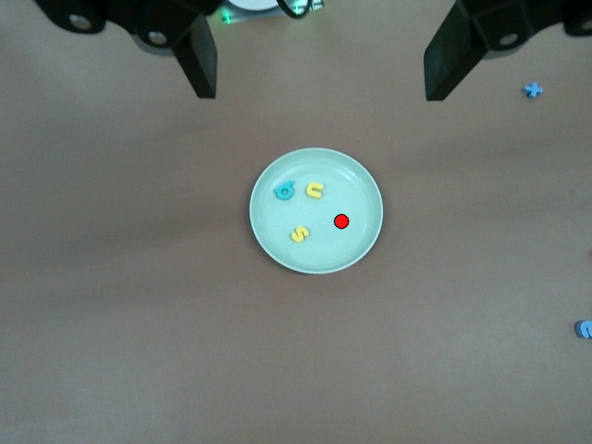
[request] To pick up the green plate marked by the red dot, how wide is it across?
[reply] Approximately 199 millimeters
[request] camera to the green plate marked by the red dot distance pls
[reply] Approximately 547 millimeters
